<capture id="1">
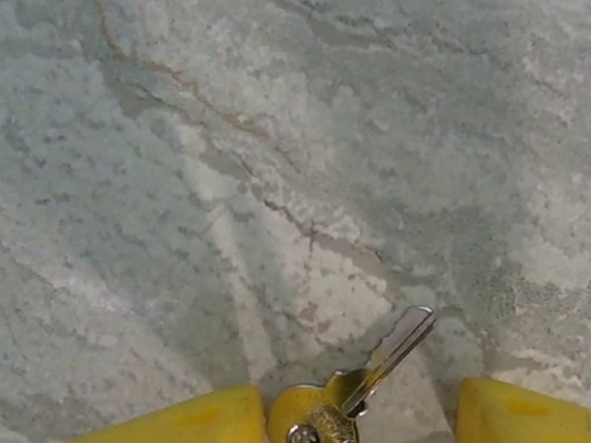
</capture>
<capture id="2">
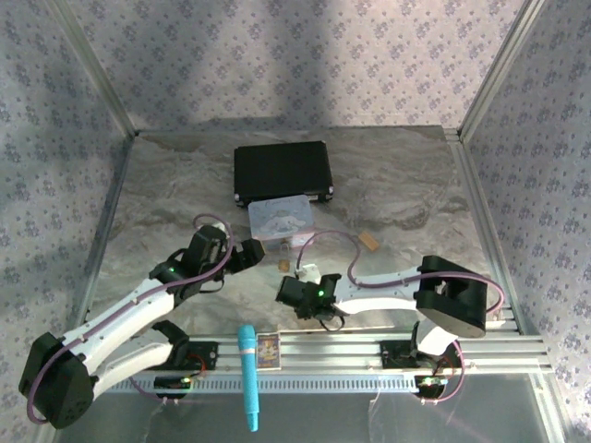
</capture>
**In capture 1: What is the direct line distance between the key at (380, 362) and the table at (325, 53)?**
49 mm.

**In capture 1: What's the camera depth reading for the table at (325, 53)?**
89 mm.

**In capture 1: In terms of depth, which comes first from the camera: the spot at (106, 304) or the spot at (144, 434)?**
The spot at (144, 434).

